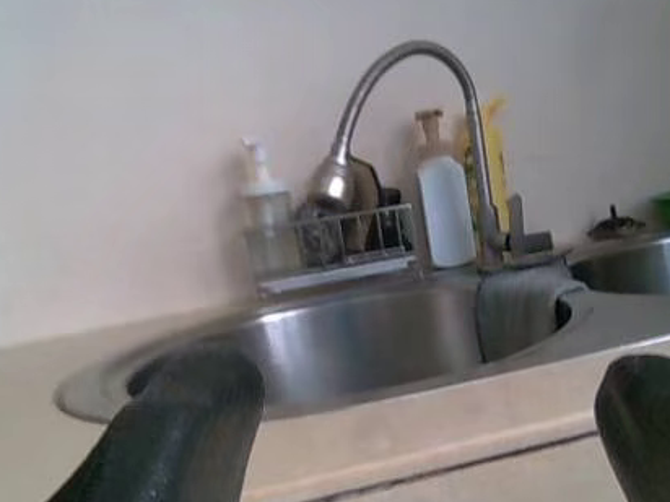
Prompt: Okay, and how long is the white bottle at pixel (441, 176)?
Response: 5.4 inches

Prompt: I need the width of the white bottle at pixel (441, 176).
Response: 2.1 inches

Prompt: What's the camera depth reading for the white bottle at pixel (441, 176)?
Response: 32.1 inches

